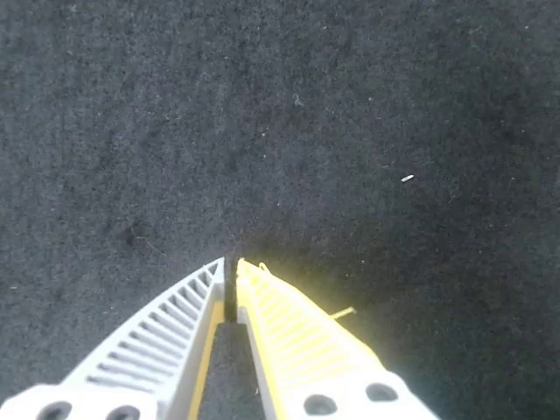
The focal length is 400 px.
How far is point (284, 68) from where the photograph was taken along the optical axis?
155 mm

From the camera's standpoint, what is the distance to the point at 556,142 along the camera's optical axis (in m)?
0.14

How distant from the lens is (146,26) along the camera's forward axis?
162mm

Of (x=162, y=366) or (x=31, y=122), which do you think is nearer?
(x=162, y=366)

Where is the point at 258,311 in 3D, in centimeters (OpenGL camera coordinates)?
(-0.3, -2.8, -10.4)

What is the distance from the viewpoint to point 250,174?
152 mm

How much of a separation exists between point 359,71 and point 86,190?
0.12m

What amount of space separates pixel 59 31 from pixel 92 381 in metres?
0.15

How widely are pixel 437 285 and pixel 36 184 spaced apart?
15.7 cm

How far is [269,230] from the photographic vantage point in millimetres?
148

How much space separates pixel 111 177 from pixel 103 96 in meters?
0.03

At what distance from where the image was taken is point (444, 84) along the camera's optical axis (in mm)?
148

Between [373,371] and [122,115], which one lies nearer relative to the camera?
[373,371]

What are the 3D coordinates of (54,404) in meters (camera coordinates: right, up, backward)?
(-0.037, -0.035, -0.069)

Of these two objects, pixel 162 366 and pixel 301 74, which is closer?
pixel 162 366

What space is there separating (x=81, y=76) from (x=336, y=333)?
14.1 cm

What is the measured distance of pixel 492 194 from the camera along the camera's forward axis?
14.2 cm

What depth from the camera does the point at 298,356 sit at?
0.288ft

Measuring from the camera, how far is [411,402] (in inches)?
2.91

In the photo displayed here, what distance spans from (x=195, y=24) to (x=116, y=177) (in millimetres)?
68

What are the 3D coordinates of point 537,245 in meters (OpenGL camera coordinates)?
(0.093, -0.014, -0.139)
